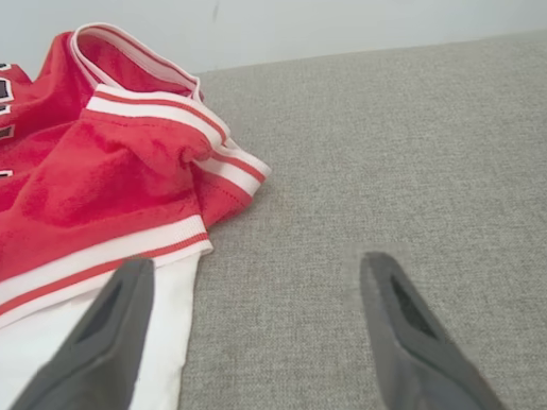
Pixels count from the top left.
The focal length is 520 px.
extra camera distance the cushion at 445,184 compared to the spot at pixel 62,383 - 14.2 cm
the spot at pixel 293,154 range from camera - 24.7 cm
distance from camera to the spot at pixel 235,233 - 20.6 cm
